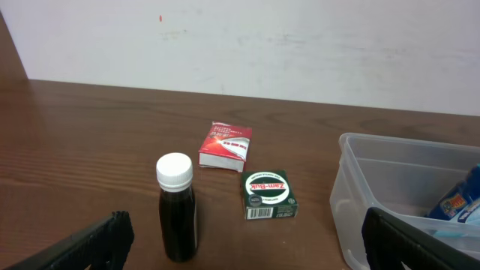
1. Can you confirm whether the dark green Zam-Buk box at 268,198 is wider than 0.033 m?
yes
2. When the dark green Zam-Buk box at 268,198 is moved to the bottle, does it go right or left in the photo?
left
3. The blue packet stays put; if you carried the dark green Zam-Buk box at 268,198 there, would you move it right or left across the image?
right
